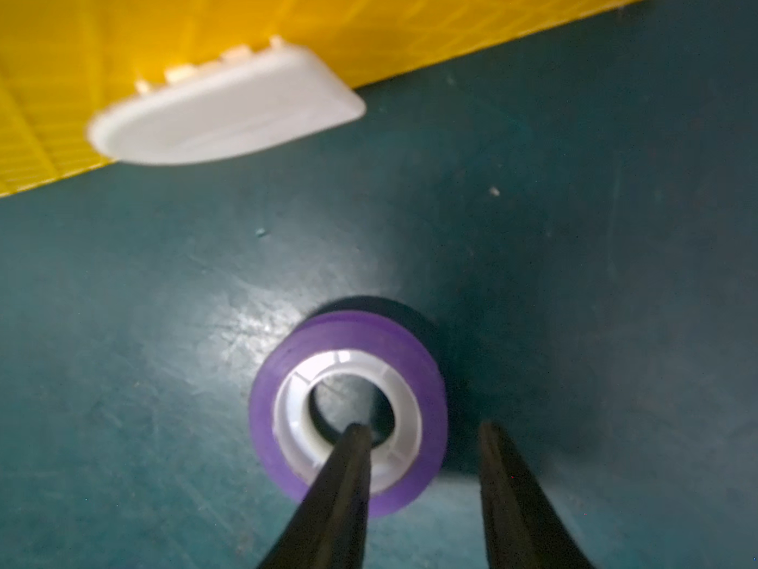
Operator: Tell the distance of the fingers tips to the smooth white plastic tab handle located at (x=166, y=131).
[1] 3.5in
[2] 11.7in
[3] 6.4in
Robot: 1
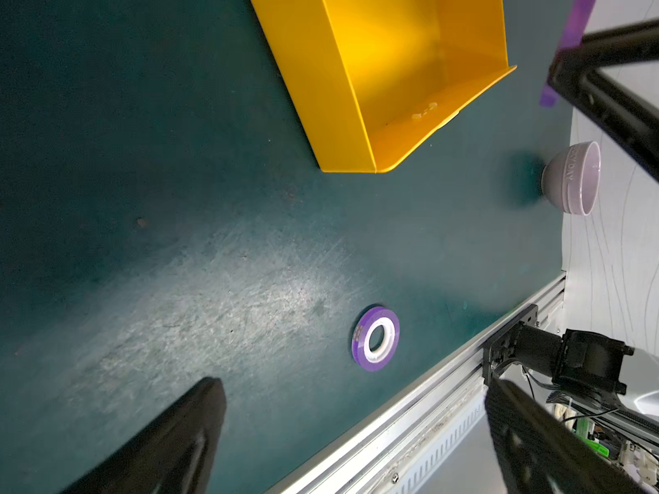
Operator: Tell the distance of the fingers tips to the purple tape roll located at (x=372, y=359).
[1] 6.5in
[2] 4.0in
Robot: 1
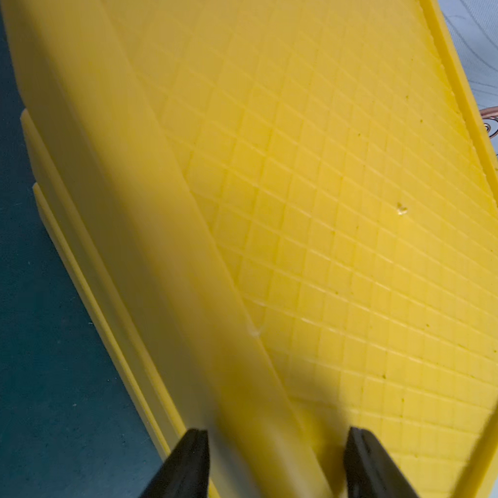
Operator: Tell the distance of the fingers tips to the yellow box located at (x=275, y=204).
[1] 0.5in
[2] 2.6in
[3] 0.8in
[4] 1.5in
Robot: 2
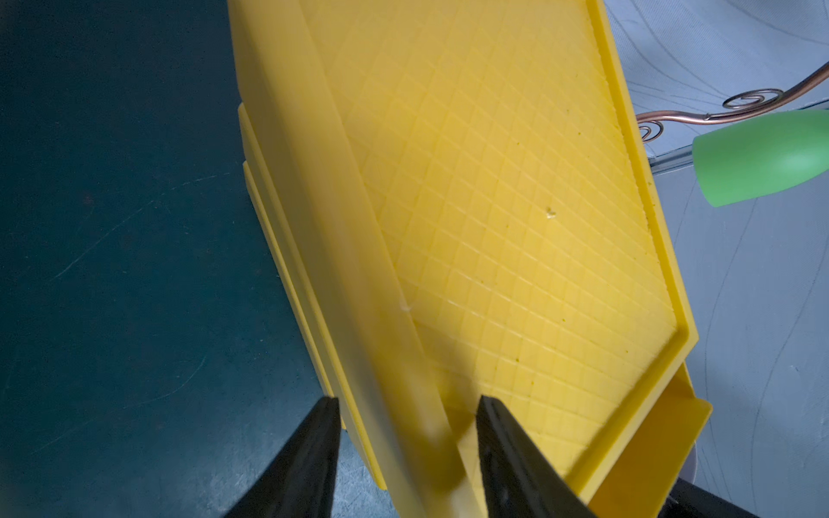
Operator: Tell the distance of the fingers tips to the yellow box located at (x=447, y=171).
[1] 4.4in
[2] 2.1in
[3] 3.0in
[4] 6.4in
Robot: 3
